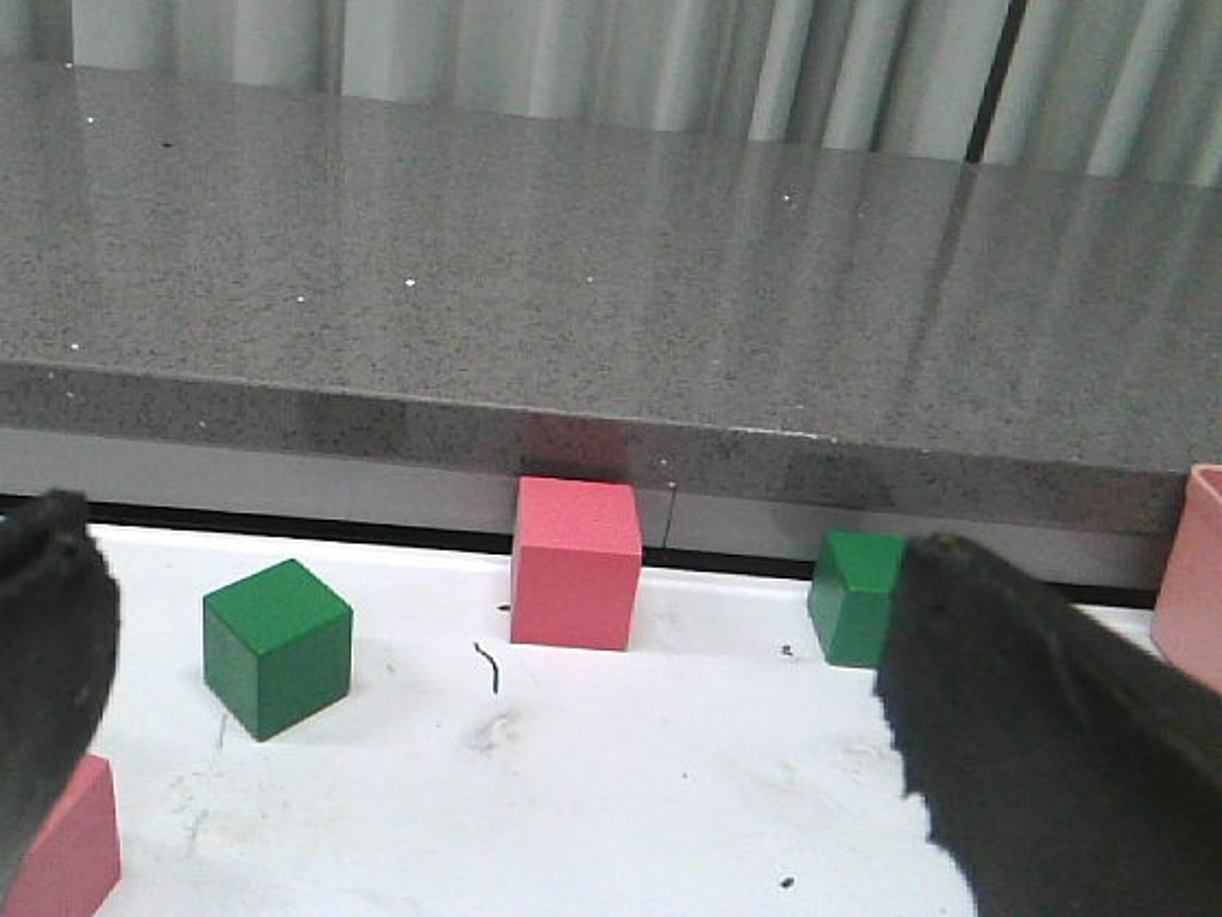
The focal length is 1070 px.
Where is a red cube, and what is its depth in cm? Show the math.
Location: (579, 560)
Edge pixels: (571, 646), (581, 481)
Apparent size = √((581 − 571)² + (646 − 481)²) = 165 px
True size ≈ 8.2 cm
Distance from the camera = focal length × true size ÷ apparent size = 1070 × 8.2 ÷ 165 = 53.2 cm
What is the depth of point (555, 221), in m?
0.826
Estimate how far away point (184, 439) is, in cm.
57.0
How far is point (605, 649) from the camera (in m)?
0.535
